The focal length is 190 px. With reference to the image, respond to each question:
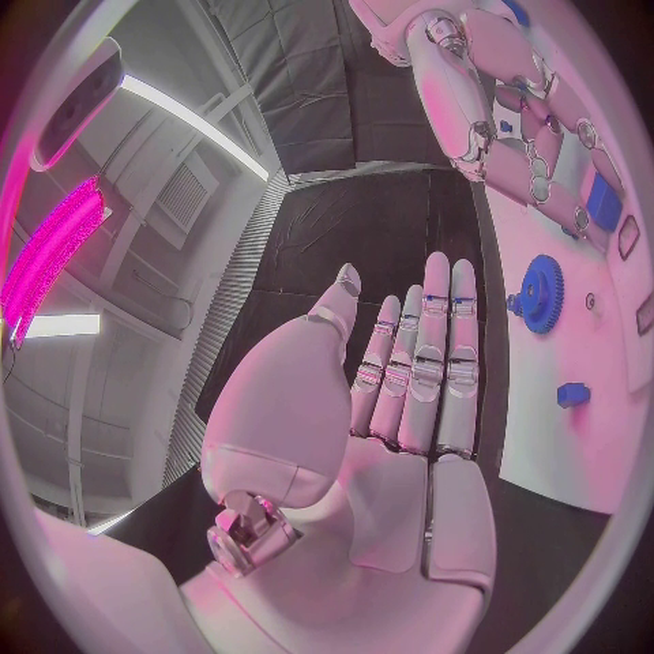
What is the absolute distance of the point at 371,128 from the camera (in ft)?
2.956

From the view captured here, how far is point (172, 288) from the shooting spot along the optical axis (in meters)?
1.512

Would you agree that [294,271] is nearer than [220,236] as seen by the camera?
Yes

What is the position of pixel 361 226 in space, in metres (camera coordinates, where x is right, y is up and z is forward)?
(0.168, 0.434, 0.928)

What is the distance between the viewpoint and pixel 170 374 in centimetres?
136.6

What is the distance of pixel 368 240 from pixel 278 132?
0.949 metres

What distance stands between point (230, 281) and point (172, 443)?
123.3cm

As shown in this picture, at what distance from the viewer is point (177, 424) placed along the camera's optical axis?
1152 millimetres

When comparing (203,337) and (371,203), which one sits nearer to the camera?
(371,203)

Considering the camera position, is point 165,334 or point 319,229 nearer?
point 319,229

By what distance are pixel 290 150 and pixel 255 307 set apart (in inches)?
37.41

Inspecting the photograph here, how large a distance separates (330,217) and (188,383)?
1479 mm

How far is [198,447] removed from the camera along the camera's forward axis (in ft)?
3.227

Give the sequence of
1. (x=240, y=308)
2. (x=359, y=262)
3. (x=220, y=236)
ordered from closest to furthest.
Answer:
(x=359, y=262) → (x=240, y=308) → (x=220, y=236)

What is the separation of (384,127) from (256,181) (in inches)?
63.91

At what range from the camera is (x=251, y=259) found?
1332mm

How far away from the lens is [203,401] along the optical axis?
3.235ft

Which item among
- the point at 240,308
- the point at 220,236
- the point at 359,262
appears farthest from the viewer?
the point at 220,236

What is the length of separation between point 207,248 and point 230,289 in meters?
0.708

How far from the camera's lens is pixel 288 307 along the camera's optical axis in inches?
38.39

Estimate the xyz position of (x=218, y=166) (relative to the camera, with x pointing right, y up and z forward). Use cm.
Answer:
(-131.8, 153.2, 165.8)

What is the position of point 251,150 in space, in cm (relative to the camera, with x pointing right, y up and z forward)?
(-107.1, 193.8, 196.3)

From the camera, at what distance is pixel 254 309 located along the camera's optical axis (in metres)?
1.091
